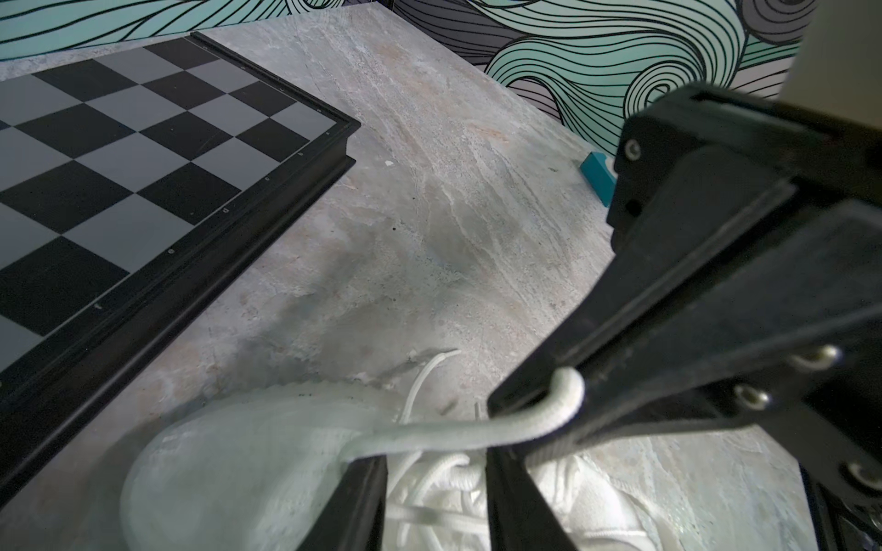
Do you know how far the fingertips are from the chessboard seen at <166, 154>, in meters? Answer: 0.224
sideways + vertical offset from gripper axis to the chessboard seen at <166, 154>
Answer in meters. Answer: 0.163 left, 0.068 up
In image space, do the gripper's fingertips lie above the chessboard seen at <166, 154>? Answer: no
